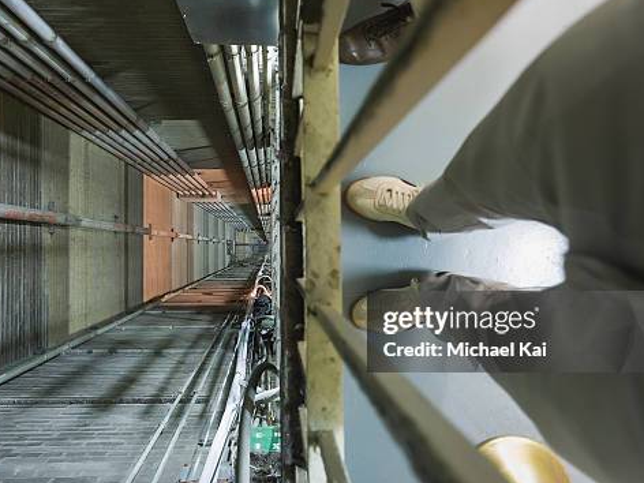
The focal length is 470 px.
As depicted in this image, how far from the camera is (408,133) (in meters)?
2.27

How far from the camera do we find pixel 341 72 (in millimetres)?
2191

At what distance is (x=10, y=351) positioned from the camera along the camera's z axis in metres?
5.01

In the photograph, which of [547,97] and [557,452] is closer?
[547,97]

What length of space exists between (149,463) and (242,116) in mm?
3836

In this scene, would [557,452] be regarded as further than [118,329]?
No

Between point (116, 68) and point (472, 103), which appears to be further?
point (116, 68)

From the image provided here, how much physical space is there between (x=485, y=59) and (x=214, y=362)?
4459 mm

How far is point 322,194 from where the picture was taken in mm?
1042

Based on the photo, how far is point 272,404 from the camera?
161 inches

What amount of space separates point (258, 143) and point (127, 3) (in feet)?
10.9

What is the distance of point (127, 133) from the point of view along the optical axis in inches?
265

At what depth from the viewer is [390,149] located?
2.23 meters

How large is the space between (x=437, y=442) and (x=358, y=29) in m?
2.01

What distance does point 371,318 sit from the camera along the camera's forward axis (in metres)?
2.10

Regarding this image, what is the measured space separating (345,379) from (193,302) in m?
8.49

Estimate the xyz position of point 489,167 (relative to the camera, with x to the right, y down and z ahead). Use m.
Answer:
(0.23, -0.10, 0.66)

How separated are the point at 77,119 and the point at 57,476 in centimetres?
465

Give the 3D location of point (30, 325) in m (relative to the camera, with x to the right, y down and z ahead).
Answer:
(-3.53, 1.02, 5.44)

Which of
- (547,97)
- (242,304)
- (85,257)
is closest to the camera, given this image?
(547,97)

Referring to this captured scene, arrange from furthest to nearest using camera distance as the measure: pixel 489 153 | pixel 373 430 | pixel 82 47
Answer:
1. pixel 82 47
2. pixel 373 430
3. pixel 489 153

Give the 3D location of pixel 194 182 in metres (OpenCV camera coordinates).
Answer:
(-3.18, -1.47, 11.38)

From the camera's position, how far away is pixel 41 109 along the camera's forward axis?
558cm
